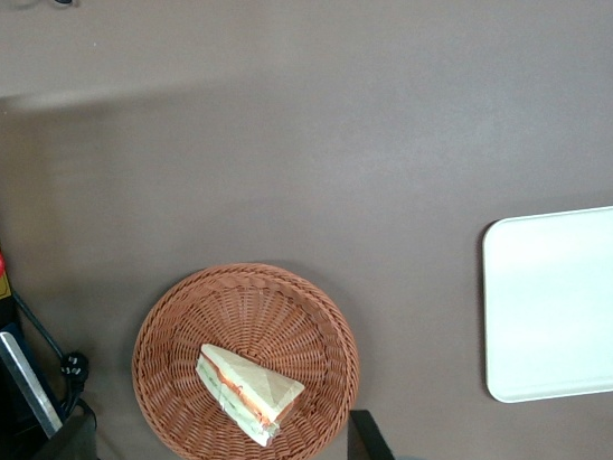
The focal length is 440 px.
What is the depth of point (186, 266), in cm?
59.0
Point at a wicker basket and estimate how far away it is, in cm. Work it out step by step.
Position in the image: (186, 325)
Edges: (132, 376), (358, 363)
Span in pixels = sqrt((358 - 132)^2 + (376 - 363)^2) = 226 px
Real span: about 29.4 cm
Distance from the camera = focal length * real span / span in pixels = 440 * 29.4 / 226 = 57.2 cm
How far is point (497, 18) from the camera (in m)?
0.535
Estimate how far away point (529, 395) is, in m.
0.622
